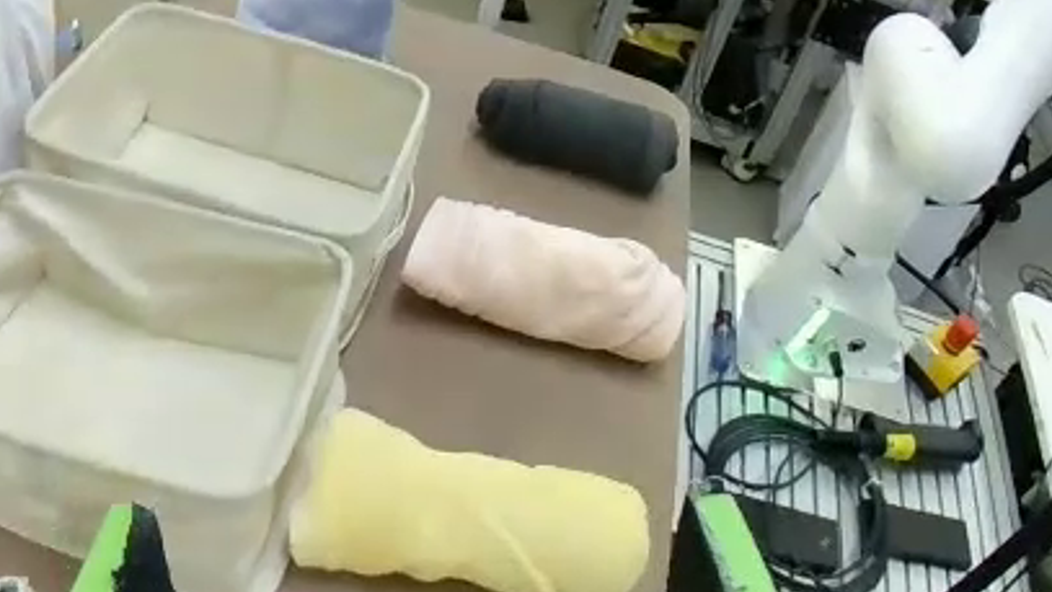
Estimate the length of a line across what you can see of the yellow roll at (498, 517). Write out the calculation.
True size ≈ 22.5 cm
Opposite edges: (309, 486), (650, 543)
Size in pixels = sqrt((650 - 309)^2 + (543 - 486)^2) = 346 px
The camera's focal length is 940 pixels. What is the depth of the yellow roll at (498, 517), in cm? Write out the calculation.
Distance = focal length * true size / size in pixels = 940 * 22.5 / 346 = 61.1 cm
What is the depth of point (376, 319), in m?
0.770
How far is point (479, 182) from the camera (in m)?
0.924
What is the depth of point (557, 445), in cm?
71.3
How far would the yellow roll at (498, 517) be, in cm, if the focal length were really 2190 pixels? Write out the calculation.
Distance = focal length * true size / size in pixels = 2190 * 22.5 / 346 = 142.4 cm
